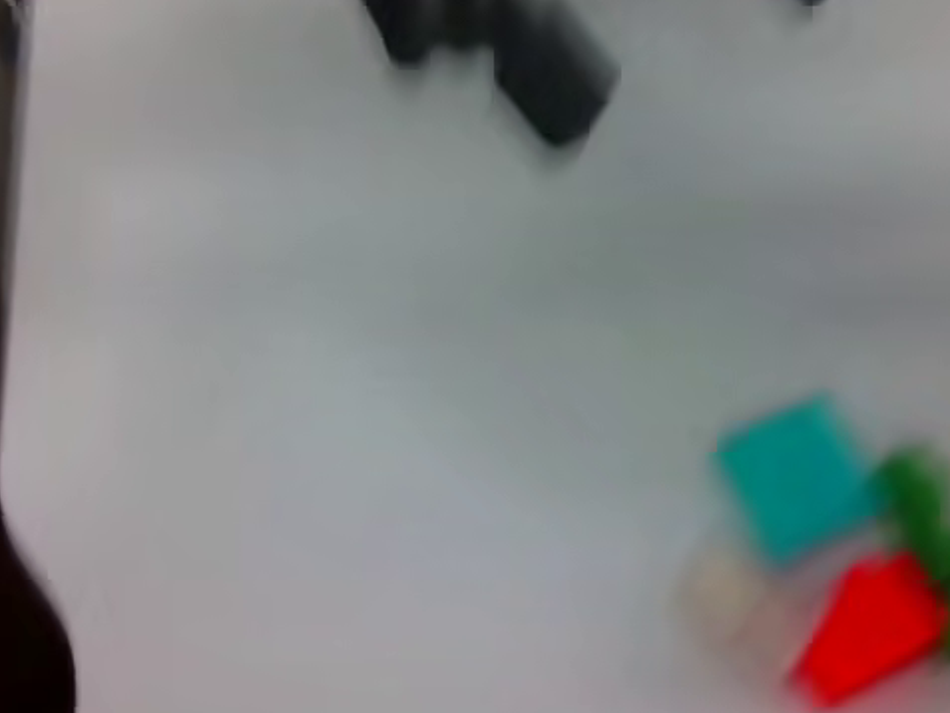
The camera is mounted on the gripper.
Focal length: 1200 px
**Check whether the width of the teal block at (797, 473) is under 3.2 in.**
Yep

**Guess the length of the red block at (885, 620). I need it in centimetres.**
Approx. 4 cm

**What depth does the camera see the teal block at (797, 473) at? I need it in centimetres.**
Approx. 30 cm

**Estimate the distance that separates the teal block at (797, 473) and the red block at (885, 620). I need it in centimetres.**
Approx. 4 cm

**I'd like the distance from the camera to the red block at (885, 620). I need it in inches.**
Approx. 11 in

